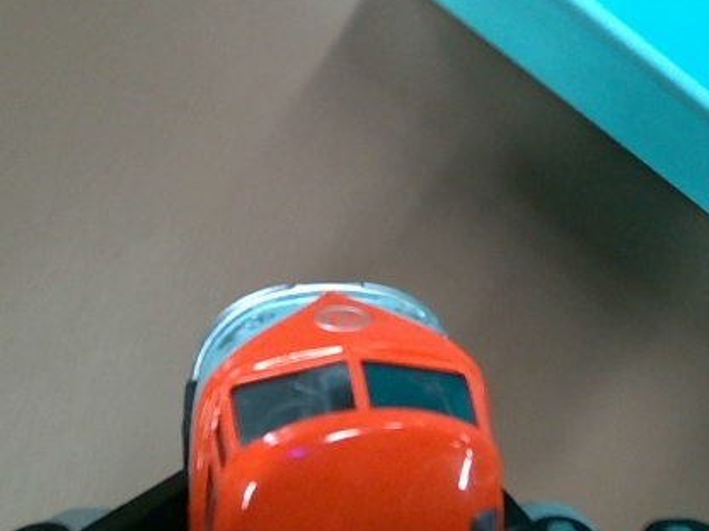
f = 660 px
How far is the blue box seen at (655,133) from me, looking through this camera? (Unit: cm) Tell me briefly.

The depth of the blue box seen at (655,133) is 20.5 cm.

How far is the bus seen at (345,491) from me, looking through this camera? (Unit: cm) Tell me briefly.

The depth of the bus seen at (345,491) is 9.4 cm.

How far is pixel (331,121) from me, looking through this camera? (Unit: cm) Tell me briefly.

The depth of pixel (331,121) is 25.5 cm.

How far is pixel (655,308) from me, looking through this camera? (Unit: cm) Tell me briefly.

The depth of pixel (655,308) is 26.3 cm.

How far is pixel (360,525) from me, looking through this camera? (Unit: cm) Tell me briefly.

The depth of pixel (360,525) is 9.5 cm.

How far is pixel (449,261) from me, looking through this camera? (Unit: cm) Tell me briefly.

The depth of pixel (449,261) is 26.1 cm.

